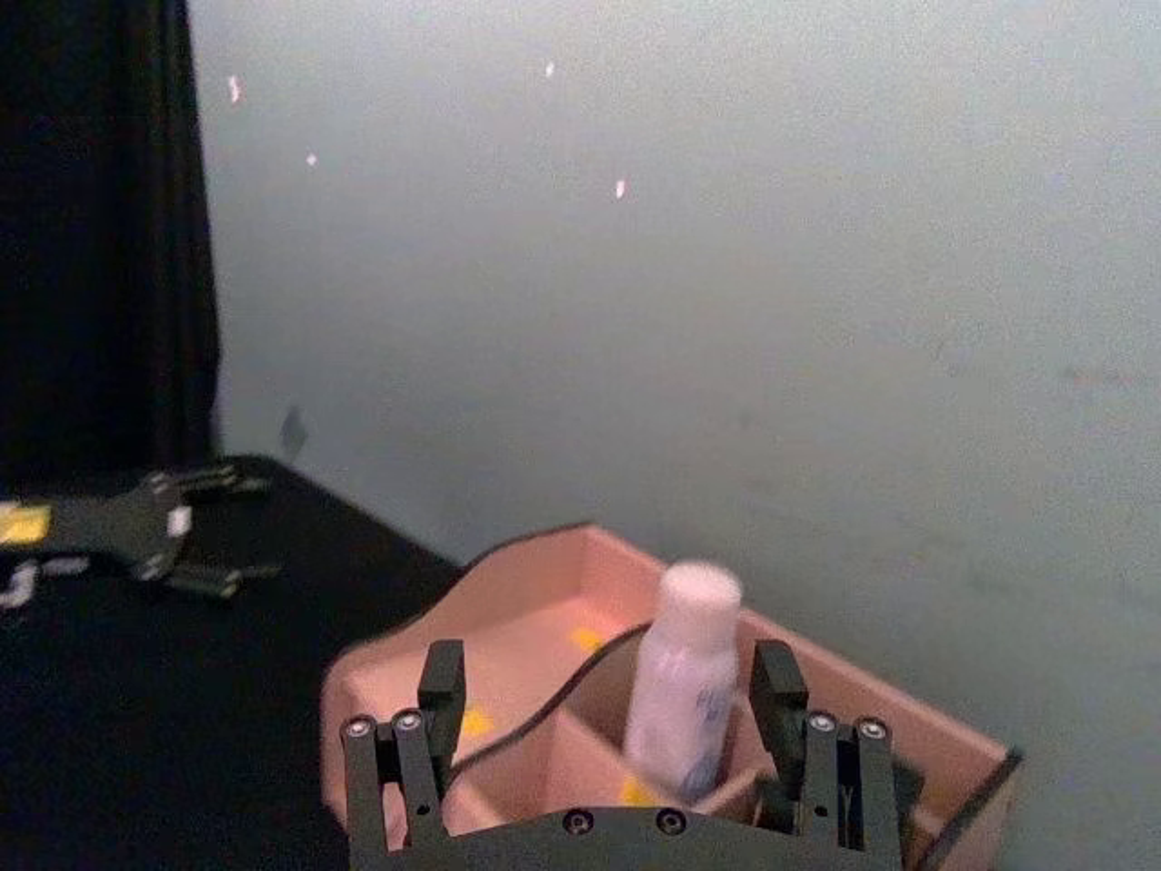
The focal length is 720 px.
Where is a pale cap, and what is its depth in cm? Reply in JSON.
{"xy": [701, 603], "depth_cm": 29.2}
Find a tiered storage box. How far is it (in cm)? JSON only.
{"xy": [545, 616], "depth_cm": 47.2}
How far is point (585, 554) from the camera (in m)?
0.488
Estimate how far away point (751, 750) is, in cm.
33.1
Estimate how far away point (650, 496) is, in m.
0.539
